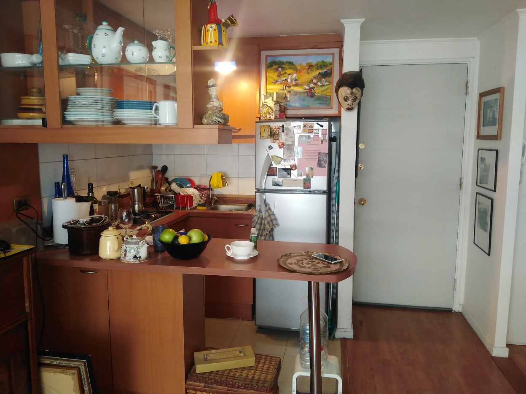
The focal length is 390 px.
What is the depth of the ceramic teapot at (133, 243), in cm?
177.6
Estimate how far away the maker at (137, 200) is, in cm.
282.0
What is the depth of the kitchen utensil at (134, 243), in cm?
177.6
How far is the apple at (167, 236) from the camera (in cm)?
187.5
